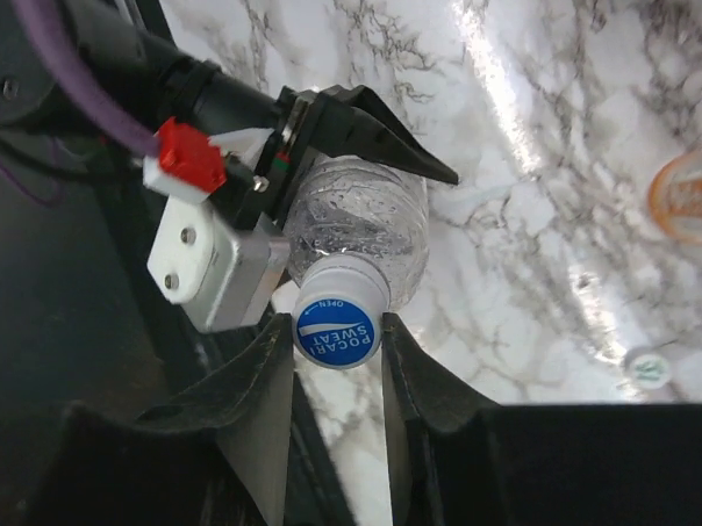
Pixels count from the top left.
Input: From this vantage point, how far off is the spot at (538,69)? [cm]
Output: The depth is 36.0 cm.
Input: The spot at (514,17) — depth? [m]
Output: 0.362 m from the camera.
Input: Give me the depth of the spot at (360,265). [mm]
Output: The camera is 152 mm from the spot at (360,265).
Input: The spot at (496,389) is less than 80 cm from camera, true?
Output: yes
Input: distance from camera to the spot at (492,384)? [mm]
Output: Its depth is about 397 mm.
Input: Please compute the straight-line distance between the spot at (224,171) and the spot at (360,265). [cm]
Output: The distance is about 5.3 cm.
